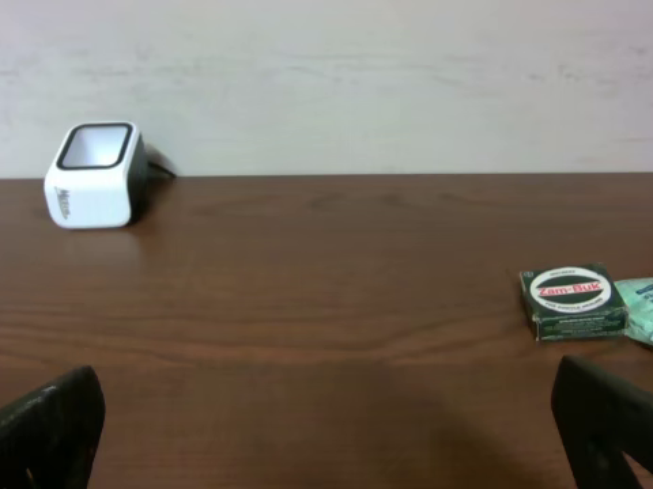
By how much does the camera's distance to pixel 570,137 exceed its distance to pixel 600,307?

approximately 27 centimeters

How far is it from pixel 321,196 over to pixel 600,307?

approximately 33 centimeters

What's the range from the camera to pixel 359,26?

approximately 53 centimeters

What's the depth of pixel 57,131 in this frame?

approximately 58 centimeters

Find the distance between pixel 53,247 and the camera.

approximately 46 centimeters

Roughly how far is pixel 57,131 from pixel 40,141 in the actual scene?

approximately 3 centimeters

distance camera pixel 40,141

approximately 59 centimeters

